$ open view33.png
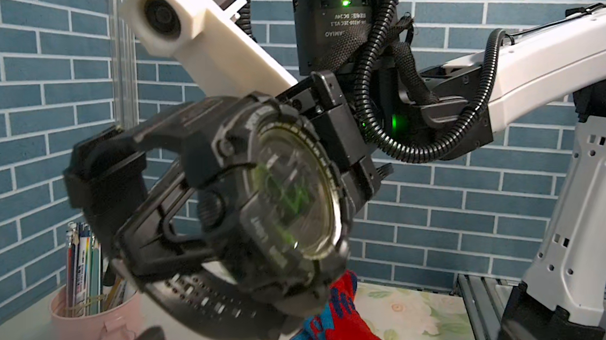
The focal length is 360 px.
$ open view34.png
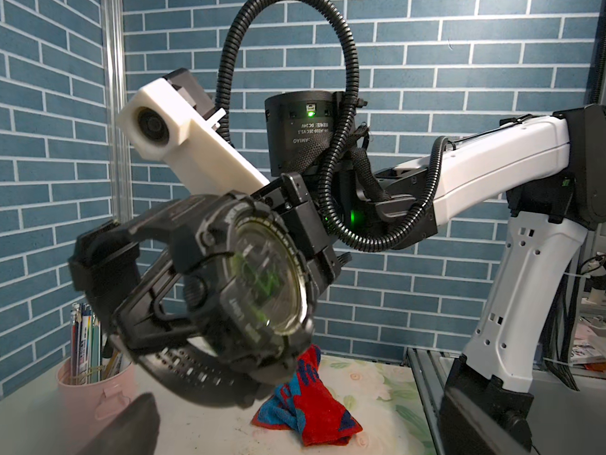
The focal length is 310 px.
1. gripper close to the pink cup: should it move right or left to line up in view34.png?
Left
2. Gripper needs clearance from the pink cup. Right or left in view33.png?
Right
